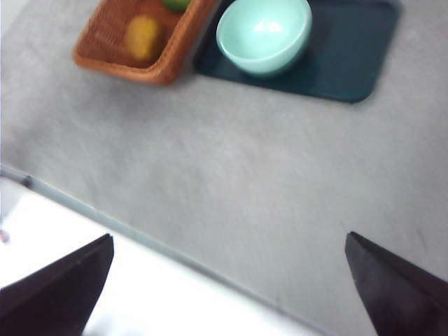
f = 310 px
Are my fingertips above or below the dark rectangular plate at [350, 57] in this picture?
below
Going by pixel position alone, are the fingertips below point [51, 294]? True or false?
false
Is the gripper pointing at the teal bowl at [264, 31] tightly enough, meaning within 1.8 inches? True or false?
false
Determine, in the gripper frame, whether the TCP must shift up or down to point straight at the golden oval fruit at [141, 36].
up
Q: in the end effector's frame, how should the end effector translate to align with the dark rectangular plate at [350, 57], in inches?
right by 6.2 inches and up by 2.2 inches
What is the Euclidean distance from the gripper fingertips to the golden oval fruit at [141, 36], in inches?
about 17.3 inches
